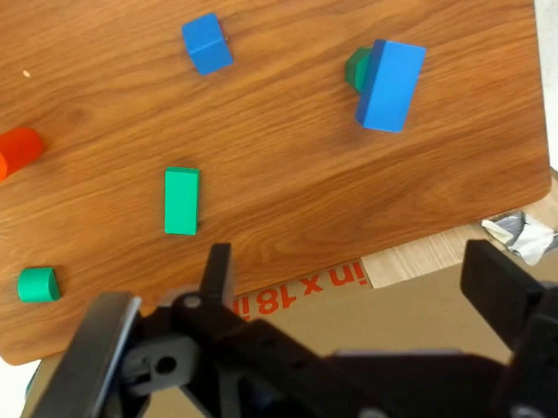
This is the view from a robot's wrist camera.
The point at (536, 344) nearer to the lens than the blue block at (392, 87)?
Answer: yes
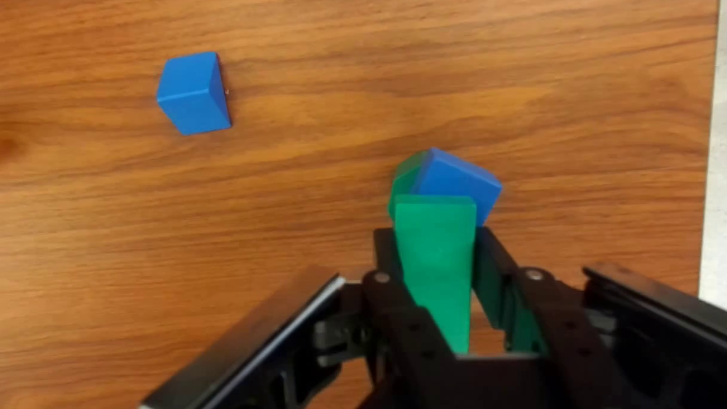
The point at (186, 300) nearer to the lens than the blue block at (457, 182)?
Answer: no
